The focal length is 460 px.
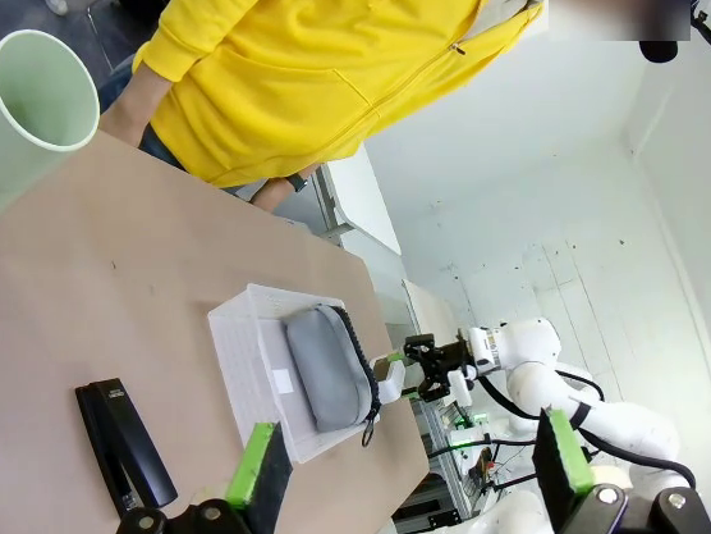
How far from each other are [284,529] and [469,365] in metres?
0.47

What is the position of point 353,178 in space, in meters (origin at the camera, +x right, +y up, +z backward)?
(-0.008, 0.311, -1.614)

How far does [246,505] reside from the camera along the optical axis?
9.6 cm

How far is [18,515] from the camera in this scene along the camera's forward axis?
235mm

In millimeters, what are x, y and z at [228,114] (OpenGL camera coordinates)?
(-187, 223, -639)

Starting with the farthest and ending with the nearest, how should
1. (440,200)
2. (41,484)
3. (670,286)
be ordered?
(440,200) → (670,286) → (41,484)

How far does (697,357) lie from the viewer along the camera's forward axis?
2.75 m

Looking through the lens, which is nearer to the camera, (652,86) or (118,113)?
(118,113)

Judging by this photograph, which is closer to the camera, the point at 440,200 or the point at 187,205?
the point at 187,205

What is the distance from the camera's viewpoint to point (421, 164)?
325.9 cm

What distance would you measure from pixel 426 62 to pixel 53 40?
542 millimetres

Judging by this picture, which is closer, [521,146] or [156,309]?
[156,309]

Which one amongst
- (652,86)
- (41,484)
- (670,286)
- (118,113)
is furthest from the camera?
(670,286)

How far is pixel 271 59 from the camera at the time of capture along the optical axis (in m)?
0.58

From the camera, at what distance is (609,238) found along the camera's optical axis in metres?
3.24

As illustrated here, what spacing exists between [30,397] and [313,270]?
0.66m

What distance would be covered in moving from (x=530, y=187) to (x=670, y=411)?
2106mm

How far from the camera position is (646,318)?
9.829 ft

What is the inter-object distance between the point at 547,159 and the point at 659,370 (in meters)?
1.88

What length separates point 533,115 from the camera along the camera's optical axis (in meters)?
2.93

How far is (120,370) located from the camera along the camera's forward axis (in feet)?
1.29

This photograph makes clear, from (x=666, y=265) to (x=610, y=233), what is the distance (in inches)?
20.62

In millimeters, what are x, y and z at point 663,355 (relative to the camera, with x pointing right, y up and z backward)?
(2284, -639, -2879)
